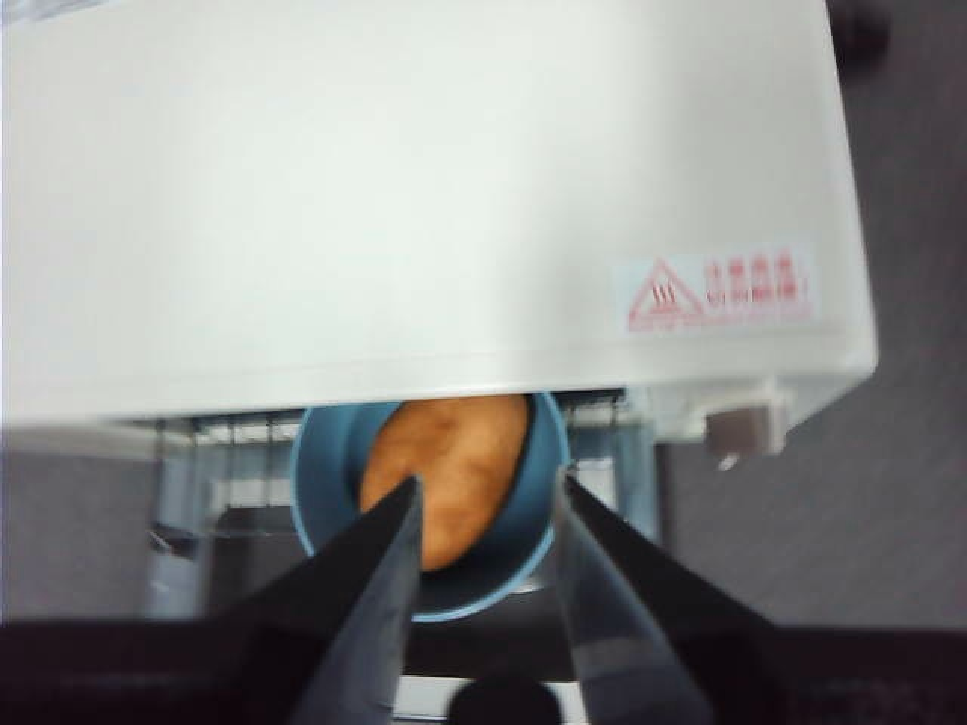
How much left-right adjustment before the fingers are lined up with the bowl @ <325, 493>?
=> 7.4 centimeters to the left or so.
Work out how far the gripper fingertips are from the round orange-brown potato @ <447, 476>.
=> About 14.1 centimeters from the round orange-brown potato @ <447, 476>.
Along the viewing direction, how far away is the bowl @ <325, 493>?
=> That's 30.0 centimeters.
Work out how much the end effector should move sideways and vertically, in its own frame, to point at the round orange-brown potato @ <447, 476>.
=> The alignment correction needed for the round orange-brown potato @ <447, 476> in gripper coordinates is 1.9 centimeters to the left and 6.9 centimeters down.
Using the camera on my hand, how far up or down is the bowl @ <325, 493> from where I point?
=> Shift 9.1 centimeters down to line up.
